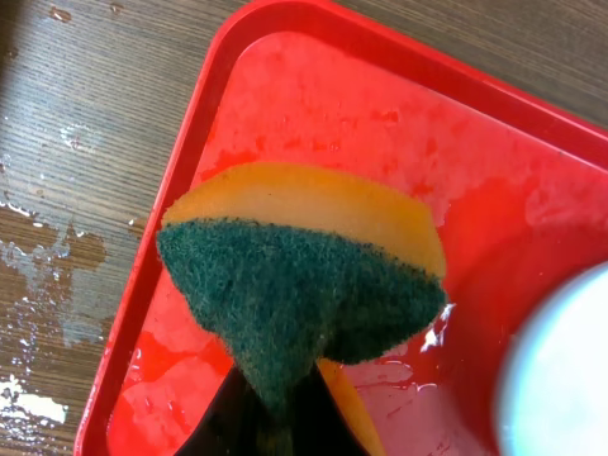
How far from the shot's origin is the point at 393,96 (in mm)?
237

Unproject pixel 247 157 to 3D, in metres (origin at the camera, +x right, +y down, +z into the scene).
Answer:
(-0.031, -0.038, 0.222)

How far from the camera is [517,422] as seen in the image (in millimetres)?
269

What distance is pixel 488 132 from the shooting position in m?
0.252

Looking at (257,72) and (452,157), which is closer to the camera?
(257,72)

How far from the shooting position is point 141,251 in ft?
0.674

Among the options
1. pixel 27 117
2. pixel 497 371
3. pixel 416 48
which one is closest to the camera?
pixel 27 117

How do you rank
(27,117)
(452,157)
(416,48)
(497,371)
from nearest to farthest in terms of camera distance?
(27,117) → (416,48) → (452,157) → (497,371)

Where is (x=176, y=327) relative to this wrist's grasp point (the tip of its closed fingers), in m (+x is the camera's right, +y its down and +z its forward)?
(-0.063, 0.021, 0.127)

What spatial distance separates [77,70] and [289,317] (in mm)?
199

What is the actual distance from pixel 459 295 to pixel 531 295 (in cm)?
5.1

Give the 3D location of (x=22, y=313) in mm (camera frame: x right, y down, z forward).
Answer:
(-149, 45, 206)

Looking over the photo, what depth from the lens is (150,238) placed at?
0.207 meters

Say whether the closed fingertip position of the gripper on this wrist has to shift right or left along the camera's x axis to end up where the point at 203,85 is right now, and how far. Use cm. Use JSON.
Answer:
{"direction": "left", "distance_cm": 4.3}

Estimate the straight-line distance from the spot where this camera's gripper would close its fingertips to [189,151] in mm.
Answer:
146

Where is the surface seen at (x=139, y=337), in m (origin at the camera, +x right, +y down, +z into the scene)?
(-0.090, 0.060, 0.218)

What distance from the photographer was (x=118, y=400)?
0.219 m

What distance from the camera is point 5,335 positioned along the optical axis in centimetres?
20.5

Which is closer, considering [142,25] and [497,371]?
[142,25]

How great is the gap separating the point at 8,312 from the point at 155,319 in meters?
0.076

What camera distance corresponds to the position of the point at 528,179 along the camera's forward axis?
0.261 meters

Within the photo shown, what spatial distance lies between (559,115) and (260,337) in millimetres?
251

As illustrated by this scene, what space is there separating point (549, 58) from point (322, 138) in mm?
153

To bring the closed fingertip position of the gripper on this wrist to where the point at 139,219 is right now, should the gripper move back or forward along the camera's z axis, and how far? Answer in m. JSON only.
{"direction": "forward", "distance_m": 0.121}

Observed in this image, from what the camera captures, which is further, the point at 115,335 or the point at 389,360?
the point at 389,360

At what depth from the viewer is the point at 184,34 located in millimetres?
212

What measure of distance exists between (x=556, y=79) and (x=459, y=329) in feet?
0.546
